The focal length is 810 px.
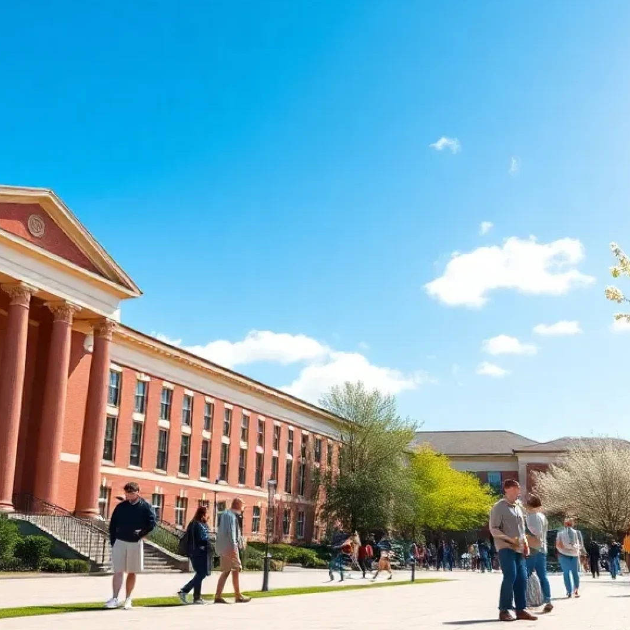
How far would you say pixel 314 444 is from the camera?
66696 millimetres

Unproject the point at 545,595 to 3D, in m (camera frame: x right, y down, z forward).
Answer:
(4.04, 4.92, 13.64)

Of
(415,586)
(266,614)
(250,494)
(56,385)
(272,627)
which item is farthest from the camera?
(250,494)

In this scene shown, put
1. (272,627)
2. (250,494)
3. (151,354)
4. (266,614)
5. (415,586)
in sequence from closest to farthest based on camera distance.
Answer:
(272,627)
(266,614)
(415,586)
(151,354)
(250,494)

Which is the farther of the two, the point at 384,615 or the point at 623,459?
the point at 623,459

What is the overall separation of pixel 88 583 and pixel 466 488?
5532cm

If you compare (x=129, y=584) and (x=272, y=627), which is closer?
(x=272, y=627)

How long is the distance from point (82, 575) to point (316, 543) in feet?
118

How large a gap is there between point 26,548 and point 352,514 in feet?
107

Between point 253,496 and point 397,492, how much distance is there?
10572 mm

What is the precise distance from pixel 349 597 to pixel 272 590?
2.25 metres

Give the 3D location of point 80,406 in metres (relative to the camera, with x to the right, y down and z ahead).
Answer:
(-11.87, 4.68, 41.46)

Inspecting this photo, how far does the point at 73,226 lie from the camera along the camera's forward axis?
124ft

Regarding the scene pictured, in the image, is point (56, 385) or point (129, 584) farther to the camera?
point (56, 385)

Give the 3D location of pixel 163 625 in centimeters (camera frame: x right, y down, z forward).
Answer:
(-207, 426, 1095)

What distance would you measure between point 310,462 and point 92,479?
29.1 m

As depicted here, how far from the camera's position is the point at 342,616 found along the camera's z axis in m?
12.9

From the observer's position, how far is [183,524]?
164 ft

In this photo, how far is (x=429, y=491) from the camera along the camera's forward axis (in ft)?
236

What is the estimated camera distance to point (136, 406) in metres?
46.6

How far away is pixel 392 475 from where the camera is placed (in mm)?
58434

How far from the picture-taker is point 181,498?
4971 cm

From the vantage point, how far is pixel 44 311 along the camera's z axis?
39.7m
